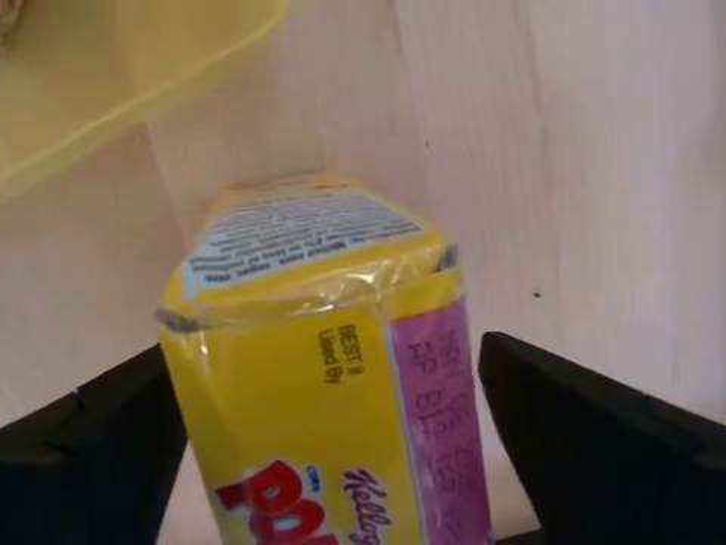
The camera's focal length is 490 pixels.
<question>What's the camera's distance to the small yellow cereal carton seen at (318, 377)?</question>
<answer>64 mm.</answer>
<question>What's the lateral misalignment of the small yellow cereal carton relative to the jaws?</question>
<answer>8 mm to the left.</answer>
